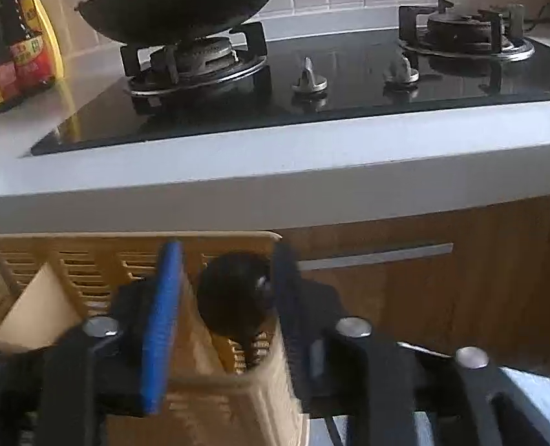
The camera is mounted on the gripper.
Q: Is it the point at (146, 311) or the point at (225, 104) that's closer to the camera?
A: point at (146, 311)
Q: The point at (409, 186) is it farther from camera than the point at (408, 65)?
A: No
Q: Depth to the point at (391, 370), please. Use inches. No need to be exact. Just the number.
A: 3
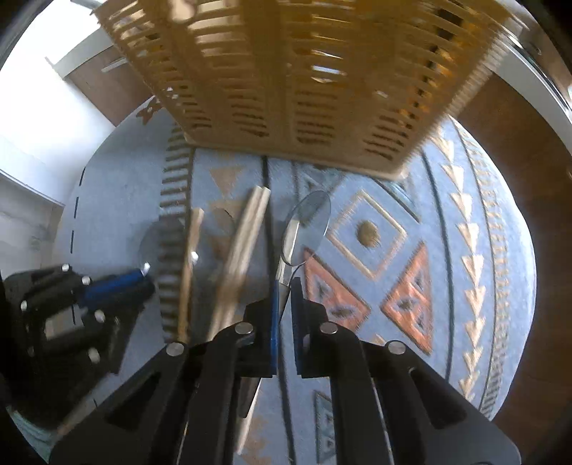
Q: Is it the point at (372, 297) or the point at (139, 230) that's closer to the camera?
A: point at (372, 297)
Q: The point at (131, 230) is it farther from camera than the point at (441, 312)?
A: Yes
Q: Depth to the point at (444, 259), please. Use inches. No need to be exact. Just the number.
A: 5
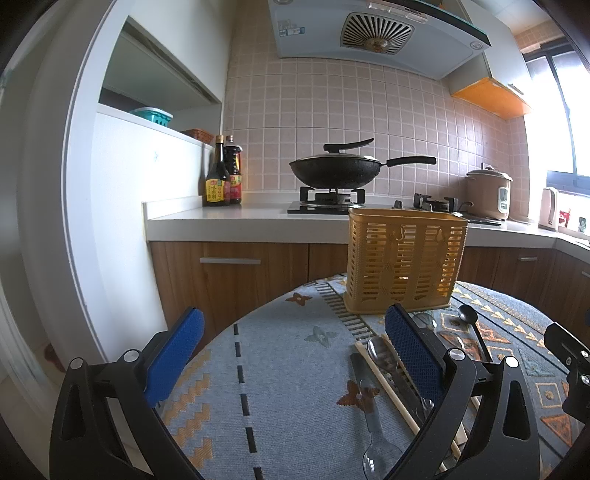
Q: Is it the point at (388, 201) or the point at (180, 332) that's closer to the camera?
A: point at (180, 332)
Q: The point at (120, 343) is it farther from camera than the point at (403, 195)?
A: No
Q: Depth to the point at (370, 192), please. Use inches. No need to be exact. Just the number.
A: 40
